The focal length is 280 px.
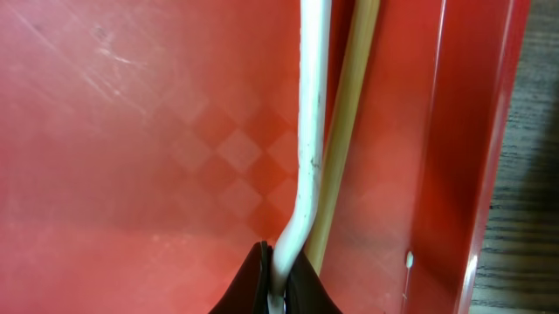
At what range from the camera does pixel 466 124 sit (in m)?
0.088

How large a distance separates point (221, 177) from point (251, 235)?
0.082 ft

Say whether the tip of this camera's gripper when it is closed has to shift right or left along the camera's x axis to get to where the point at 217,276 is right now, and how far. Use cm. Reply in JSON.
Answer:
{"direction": "left", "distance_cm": 2.4}

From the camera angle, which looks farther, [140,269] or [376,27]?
[140,269]

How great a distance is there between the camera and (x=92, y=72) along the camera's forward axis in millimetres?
95

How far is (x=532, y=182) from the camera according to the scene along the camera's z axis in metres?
0.102

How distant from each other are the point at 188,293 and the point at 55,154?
73 mm

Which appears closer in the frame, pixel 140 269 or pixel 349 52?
pixel 349 52

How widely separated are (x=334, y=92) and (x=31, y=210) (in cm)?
12.2

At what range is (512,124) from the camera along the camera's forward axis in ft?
0.321

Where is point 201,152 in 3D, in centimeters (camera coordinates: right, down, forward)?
(-2.8, -0.2, 10.1)

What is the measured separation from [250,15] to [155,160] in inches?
2.36

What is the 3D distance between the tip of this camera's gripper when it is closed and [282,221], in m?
0.015

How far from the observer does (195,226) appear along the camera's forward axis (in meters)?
0.108

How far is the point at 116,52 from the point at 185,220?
6.3cm

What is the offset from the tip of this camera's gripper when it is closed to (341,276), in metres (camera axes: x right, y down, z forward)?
(0.026, 0.013, 0.016)

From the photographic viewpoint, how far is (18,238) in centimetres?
11.0

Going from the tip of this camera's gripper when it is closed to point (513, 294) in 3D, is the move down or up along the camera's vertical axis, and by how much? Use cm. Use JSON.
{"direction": "down", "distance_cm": 2.1}

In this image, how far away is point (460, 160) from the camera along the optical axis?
9.1 centimetres

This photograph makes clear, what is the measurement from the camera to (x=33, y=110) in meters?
0.098

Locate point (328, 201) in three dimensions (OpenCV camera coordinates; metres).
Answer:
(0.018, 0.016, 0.103)

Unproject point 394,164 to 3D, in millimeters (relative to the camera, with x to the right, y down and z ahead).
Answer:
(41, 2, 101)

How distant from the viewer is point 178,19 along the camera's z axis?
0.091 meters

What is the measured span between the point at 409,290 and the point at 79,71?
146 millimetres
